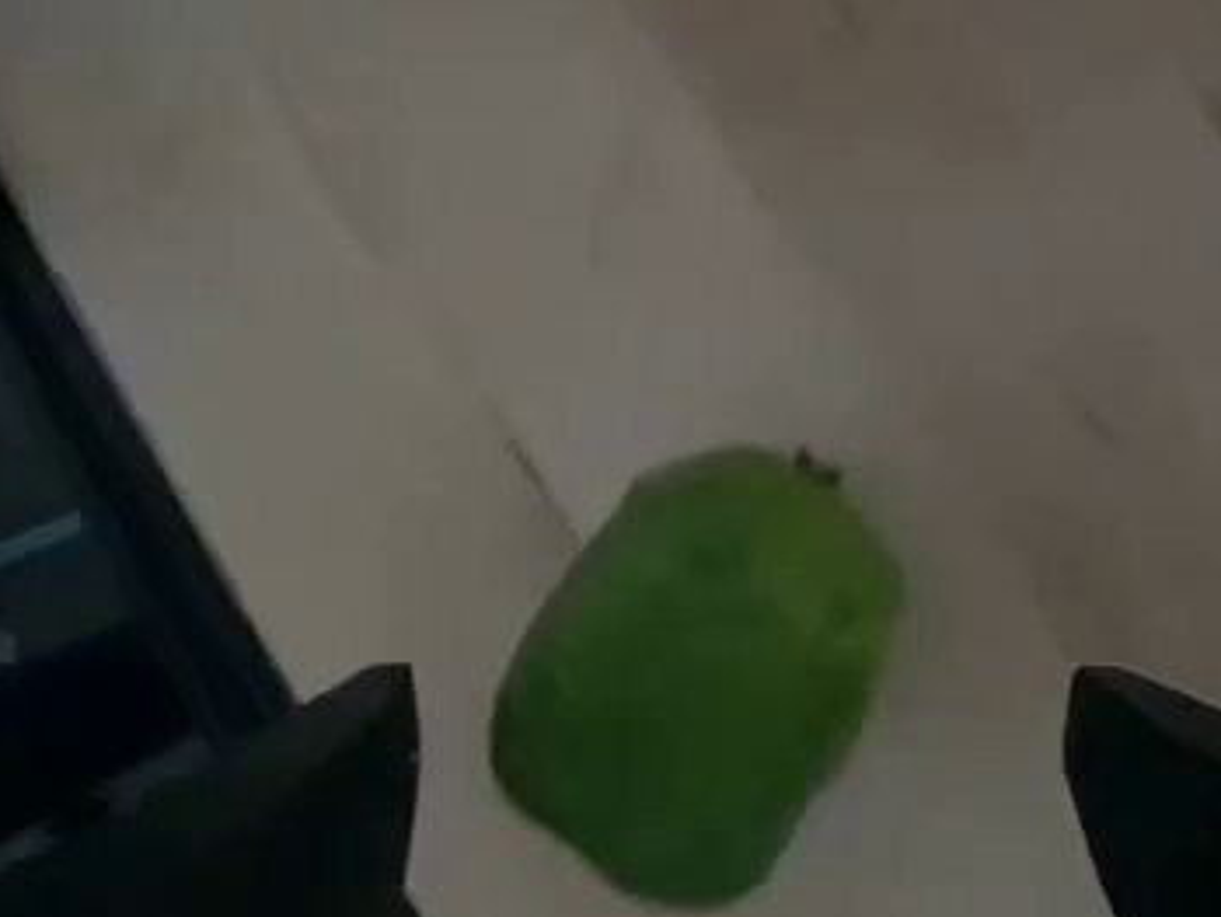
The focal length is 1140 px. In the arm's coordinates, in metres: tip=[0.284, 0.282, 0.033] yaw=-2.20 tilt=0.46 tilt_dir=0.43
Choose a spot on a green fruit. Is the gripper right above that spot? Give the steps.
Green fruit: pixel (699, 671)
Spot straight below the gripper: (779, 692)
Gap right in the picture ≈ -0.008 m
Gap up in the picture ≈ 0.001 m
Picture right, in the arm's axes = (cos(yaw), sin(yaw)) = (cos(-2.20), sin(-2.20)) = (-0.589, -0.808)
Picture up, in the arm's axes = (-sin(yaw), cos(yaw)) = (0.808, -0.589)
Move = gap right × picture right + gap up × picture up = -0.008 × (-0.589, -0.808) + 0.001 × (0.808, -0.589) = (0.006, 0.006) m
Target = tip + move = (0.284, 0.282) + (0.006, 0.006) = (0.290, 0.288) m
Length of the move = √(0.006² + 0.006²) = 0.008 m
Lined up (within 0.02 m)? 0.008 < 0.02, so yes
